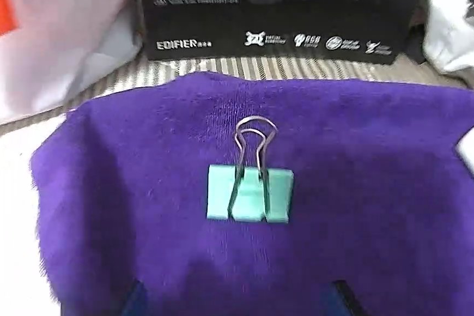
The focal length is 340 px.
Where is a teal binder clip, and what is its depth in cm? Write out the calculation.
Pixel: (245, 193)
Endpoints: (210, 167), (288, 170)
Size in the image = √((288 - 210)² + (170 - 167)²) = 78 px
Actual size ≈ 3.7 cm
Depth = focal length × actual size / size in the image = 340 × 3.7 / 78 = 16.1 cm
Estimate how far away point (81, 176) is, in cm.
14.7
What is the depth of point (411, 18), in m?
0.211
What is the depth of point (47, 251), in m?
0.123
